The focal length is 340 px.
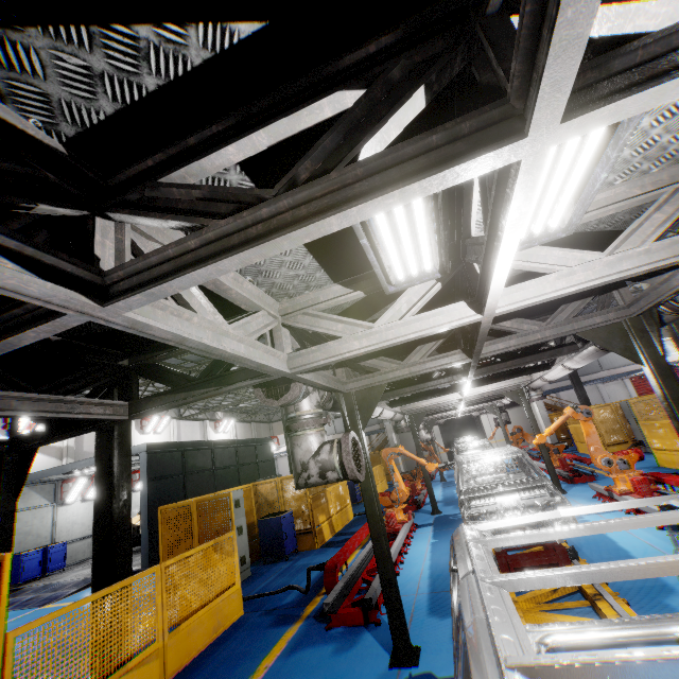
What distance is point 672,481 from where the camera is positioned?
23.5 ft

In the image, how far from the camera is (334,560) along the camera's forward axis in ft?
22.0

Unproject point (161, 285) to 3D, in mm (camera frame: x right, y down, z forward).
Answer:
(-807, -243, 1542)

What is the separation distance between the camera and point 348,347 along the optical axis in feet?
11.0

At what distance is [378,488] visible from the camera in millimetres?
19141

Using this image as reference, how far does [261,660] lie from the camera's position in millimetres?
4910

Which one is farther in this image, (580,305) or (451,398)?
(451,398)

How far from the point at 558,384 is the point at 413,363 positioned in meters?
23.4

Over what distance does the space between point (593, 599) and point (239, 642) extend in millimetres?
5299

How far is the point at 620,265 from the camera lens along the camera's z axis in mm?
2797

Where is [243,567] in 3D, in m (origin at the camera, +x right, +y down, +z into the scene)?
(-2.54, 6.02, 8.98)

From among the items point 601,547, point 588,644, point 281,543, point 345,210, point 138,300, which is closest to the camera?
point 345,210

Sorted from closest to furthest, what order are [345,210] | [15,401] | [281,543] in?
[345,210] < [15,401] < [281,543]

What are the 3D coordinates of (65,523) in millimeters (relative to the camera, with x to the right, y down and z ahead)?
(-13556, 9099, 16781)

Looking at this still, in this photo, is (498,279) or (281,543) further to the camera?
(281,543)

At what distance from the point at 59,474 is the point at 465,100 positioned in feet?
64.3

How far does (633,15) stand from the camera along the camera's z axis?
1.19 m

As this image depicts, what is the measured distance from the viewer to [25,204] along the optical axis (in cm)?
143

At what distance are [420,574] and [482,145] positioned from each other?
7.77 metres

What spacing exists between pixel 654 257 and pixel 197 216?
134 inches

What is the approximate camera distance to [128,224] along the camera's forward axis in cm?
193

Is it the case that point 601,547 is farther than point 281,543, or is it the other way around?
point 281,543

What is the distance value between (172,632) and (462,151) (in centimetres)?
721
